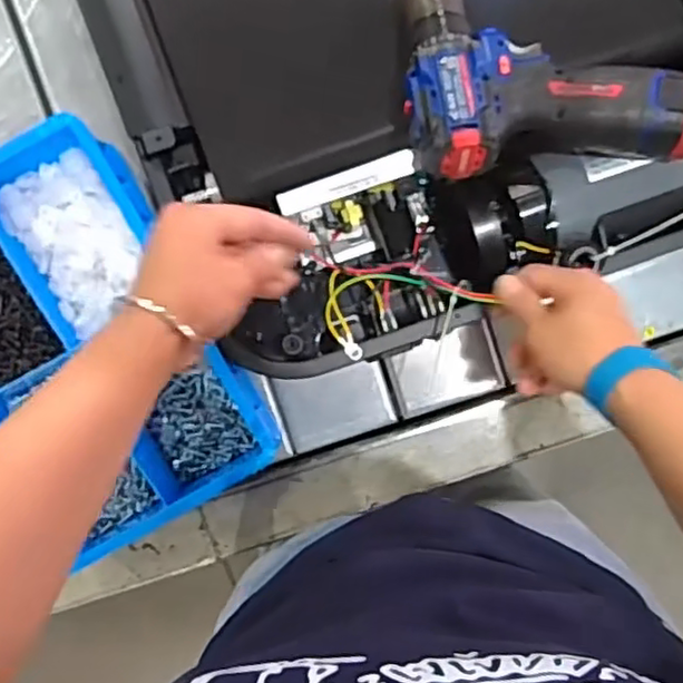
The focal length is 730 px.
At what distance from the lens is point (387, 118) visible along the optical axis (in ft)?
1.901

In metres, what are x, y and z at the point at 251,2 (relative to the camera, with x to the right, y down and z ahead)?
(-0.064, -0.246, 0.581)

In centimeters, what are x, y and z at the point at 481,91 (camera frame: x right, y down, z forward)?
(9.7, -16.6, 51.2)

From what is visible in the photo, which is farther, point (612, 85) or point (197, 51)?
point (197, 51)

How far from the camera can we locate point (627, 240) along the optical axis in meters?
0.564

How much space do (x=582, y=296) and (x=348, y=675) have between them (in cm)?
32.6

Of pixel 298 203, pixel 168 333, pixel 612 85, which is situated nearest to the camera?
pixel 168 333

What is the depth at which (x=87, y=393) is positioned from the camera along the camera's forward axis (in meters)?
0.377

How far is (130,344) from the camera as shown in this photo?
392 millimetres

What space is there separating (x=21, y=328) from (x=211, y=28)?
0.915ft

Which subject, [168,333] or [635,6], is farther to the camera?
[635,6]

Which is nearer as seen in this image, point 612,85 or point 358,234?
point 612,85

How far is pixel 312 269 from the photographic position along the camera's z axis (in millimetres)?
623

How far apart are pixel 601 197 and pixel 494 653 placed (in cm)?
40.7

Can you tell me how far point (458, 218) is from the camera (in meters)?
0.574

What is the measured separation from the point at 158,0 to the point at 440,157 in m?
0.239

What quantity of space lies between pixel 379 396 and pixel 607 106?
0.973 ft

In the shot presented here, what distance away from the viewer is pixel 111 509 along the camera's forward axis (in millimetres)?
625

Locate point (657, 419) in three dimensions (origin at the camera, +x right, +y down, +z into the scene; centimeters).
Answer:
(18.3, 4.6, 40.6)

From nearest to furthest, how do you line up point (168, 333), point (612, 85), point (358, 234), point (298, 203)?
1. point (168, 333)
2. point (612, 85)
3. point (298, 203)
4. point (358, 234)

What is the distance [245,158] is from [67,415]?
0.922ft

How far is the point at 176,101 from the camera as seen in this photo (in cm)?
57.7

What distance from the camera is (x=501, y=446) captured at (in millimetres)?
654
